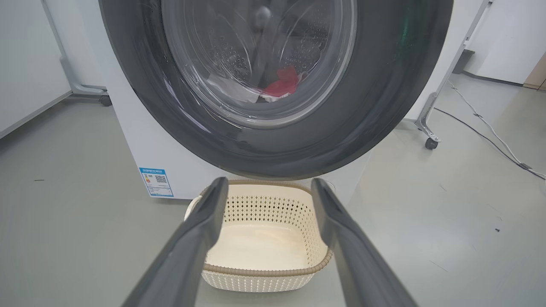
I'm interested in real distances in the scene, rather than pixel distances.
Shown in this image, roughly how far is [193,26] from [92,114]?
0.981 meters

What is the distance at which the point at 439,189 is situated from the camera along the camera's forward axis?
829 mm

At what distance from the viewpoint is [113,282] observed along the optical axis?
0.450 meters

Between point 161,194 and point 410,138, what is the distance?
1.249 m

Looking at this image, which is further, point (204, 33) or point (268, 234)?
point (268, 234)

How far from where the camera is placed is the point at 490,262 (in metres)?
0.585

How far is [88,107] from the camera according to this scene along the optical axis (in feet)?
3.471

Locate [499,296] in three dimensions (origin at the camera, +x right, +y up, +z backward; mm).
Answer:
(596, -343, -508)

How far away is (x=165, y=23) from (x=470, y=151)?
1.485 m

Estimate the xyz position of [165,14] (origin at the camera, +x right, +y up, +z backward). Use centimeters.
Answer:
(-18.4, 25.9, -34.5)

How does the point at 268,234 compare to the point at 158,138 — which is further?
the point at 268,234

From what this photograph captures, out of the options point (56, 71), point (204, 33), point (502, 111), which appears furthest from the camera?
point (502, 111)

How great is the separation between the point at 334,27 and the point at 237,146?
28.1 centimetres

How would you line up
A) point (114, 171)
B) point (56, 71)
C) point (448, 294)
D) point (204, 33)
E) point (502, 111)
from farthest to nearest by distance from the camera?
point (502, 111), point (56, 71), point (114, 171), point (448, 294), point (204, 33)

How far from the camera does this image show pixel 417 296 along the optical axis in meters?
0.482

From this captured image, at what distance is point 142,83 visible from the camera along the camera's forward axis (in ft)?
1.214

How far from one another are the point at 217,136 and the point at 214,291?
1.124 ft

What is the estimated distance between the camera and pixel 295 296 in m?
0.472

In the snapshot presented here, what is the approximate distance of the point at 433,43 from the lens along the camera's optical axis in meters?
0.219

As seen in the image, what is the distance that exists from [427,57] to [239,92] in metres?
0.356

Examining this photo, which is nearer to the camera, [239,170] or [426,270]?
[239,170]

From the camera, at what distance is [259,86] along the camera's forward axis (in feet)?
1.592

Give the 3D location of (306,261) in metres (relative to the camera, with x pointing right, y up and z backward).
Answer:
(0.083, -0.241, -0.522)
